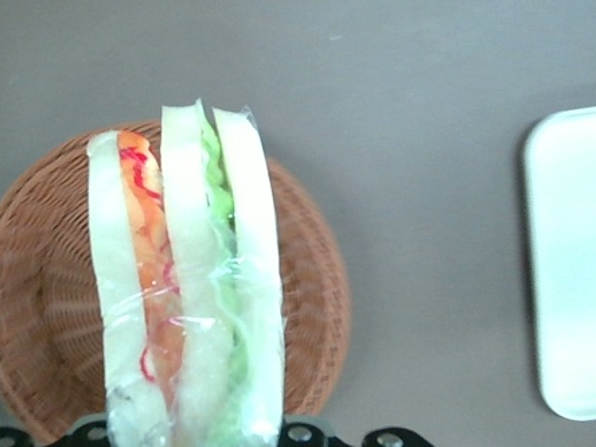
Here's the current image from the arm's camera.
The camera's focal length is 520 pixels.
Where along the depth axis is the basket at <32, 296>, counting from the camera?

42 cm

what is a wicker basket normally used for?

holding or carrying things

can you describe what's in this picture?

a wrapped sandwich with lettuce and an orange filling is held over a round brown wicker basket on a grey surface, with a pale rounded object off to the right.

How far is the sandwich at <182, 322> from where the picture was taken?

12 cm

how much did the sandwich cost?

i can't tell the price of the sandwich from the photo.

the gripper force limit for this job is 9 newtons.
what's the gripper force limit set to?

the gripper force limit is 9 newtons.

Looking at this photo, would you say the point at <143, 381> is nearer to the camera than the point at <293, 214>?

Yep

